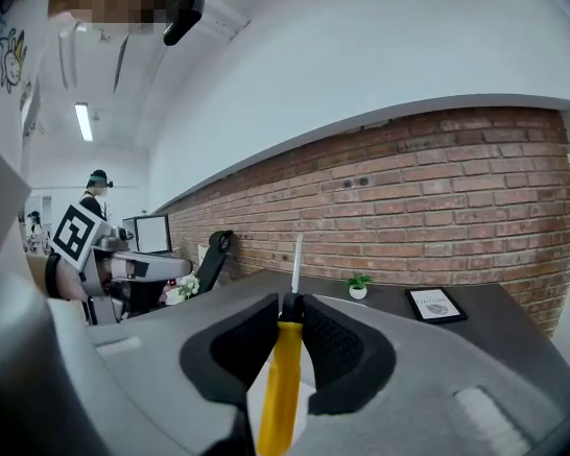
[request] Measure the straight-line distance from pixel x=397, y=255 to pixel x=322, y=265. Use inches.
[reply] 13.7in
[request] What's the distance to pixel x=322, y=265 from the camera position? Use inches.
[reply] 30.0in
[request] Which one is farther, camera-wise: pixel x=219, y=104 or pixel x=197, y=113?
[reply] Pixel x=197, y=113
